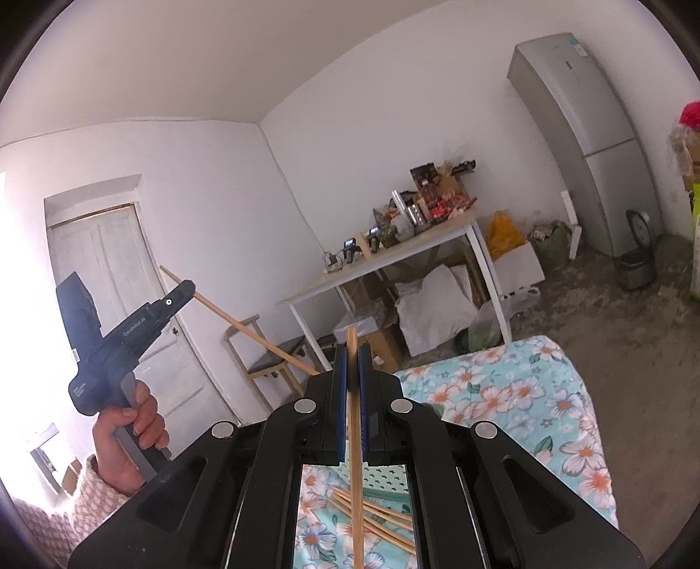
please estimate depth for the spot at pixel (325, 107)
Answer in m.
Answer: Roughly 2.26 m from the viewpoint.
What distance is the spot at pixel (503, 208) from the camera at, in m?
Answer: Its depth is about 1.88 m.
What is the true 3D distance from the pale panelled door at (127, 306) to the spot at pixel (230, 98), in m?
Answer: Estimated: 2.08 m.
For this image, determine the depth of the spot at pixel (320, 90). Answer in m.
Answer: The camera is 2.22 m from the spot at pixel (320, 90).
